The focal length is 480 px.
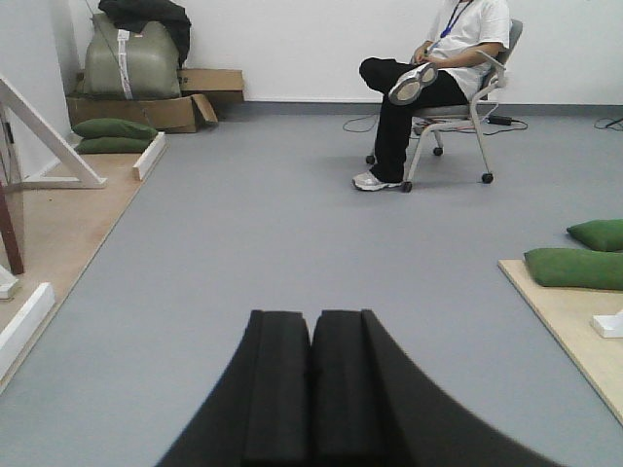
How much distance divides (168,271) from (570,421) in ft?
4.452

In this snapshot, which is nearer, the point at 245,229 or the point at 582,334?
the point at 582,334

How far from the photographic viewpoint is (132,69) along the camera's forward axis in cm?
318.8

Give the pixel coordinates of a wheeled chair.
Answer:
(481, 107)

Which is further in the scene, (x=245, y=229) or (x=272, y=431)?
(x=245, y=229)

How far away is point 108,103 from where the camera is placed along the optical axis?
3.258m

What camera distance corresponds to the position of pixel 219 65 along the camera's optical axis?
12.349ft

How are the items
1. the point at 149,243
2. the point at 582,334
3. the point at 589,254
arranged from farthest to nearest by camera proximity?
the point at 149,243 → the point at 589,254 → the point at 582,334

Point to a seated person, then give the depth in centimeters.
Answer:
[433, 68], 226.0 centimeters

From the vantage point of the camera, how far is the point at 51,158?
2704 mm

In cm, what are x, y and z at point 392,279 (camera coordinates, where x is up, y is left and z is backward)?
(-22.8, -30.6, -179.9)

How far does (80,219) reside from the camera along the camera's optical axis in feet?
7.042

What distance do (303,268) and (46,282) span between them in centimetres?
87.2

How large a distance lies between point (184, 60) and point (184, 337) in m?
2.640

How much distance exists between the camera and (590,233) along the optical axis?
6.606 ft

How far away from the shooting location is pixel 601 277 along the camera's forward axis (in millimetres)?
1717

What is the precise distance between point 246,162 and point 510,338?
1853mm

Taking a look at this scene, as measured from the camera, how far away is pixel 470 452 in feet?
0.259

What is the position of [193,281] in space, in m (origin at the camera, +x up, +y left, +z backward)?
(-0.229, 0.425, -1.754)
